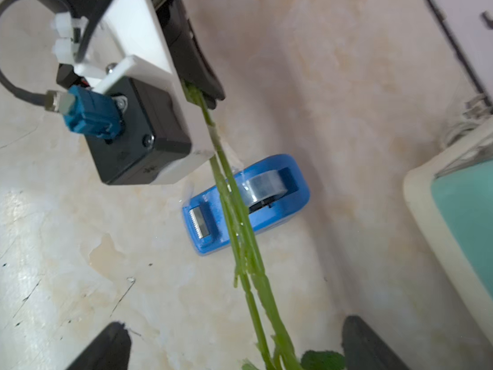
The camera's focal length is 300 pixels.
Say whether the arm needs to shift left or right to align with the blue tape dispenser located at <273, 186>. right
9 in forward along the gripper axis — would that still leave it short of the blue tape dispenser located at <273, 186>? True or false? false
